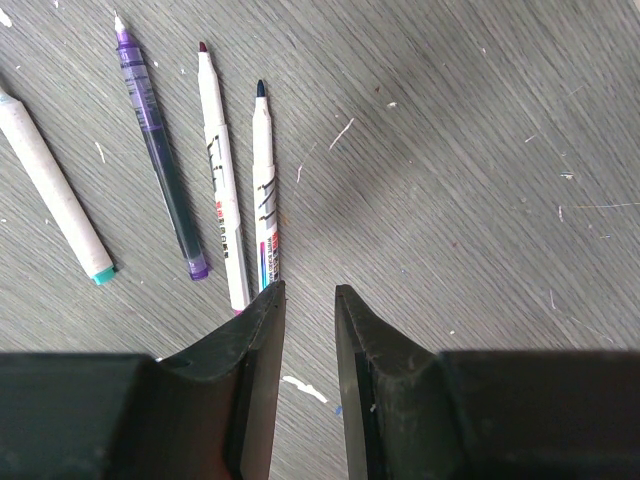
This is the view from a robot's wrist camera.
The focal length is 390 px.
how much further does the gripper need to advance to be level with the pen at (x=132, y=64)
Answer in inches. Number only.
3.2
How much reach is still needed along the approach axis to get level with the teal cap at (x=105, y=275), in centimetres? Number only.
3.6
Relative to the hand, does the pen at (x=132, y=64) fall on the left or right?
left
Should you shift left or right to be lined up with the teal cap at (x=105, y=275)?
left
